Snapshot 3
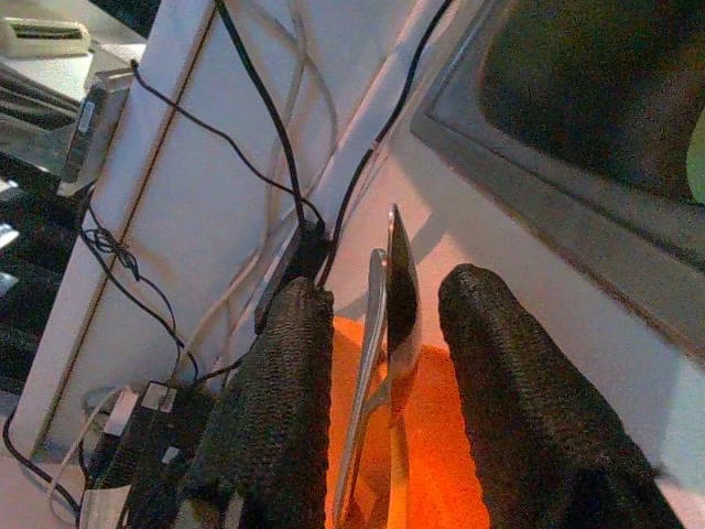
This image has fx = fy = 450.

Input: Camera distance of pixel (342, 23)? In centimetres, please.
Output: About 40.1cm
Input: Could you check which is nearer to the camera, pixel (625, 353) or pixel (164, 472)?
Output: Pixel (625, 353)
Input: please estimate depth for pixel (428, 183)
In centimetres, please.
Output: About 32.2cm
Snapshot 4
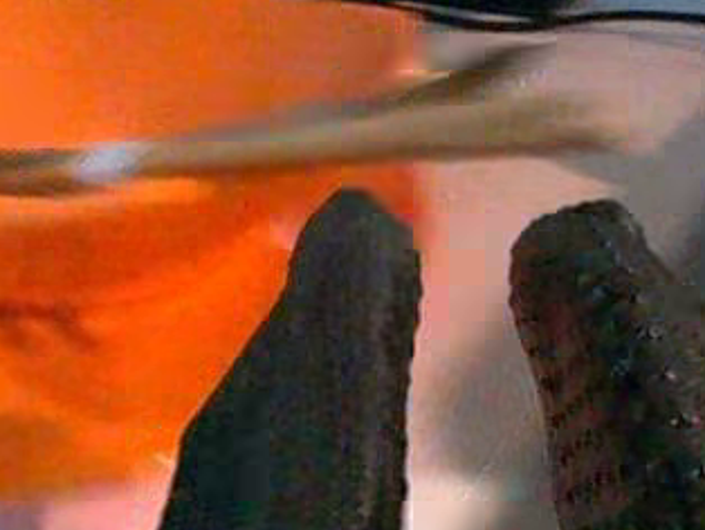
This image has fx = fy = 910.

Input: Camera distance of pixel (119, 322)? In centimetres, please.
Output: About 24.3cm
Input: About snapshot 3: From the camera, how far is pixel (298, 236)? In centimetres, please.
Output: About 46.0cm
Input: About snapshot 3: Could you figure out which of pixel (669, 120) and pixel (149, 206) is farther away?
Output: Pixel (149, 206)
